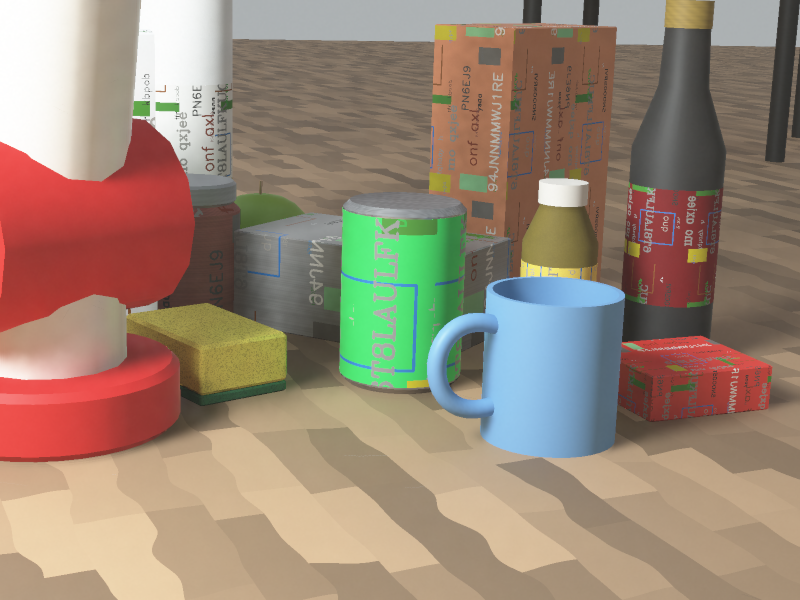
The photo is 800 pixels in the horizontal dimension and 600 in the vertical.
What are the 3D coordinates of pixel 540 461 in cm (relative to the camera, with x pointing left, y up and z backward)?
(-7.2, -8.3, -68.4)

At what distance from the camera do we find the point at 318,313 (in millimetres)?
900

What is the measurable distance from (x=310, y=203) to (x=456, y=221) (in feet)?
2.280

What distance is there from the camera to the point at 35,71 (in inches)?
24.89

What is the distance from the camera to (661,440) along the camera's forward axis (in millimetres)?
722

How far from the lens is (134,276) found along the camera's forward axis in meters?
0.689

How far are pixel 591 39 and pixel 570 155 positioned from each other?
89mm

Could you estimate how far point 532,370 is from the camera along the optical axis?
2.237ft

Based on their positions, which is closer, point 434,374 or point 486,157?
point 434,374

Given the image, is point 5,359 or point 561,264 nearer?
point 5,359

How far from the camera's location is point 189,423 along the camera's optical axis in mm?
725

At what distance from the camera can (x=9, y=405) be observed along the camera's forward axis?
64.9cm

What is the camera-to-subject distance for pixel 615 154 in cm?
198.2

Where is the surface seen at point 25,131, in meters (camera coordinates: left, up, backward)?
(0.180, 0.081, -0.642)

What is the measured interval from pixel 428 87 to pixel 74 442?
2582mm

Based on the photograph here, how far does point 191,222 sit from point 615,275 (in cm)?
52.4

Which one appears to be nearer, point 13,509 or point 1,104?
point 13,509
